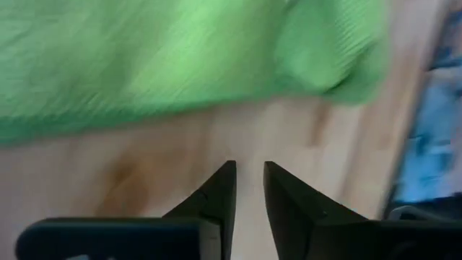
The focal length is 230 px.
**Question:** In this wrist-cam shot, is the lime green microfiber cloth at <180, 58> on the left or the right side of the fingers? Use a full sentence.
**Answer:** Relative to the gripper, the lime green microfiber cloth at <180, 58> is on the left.

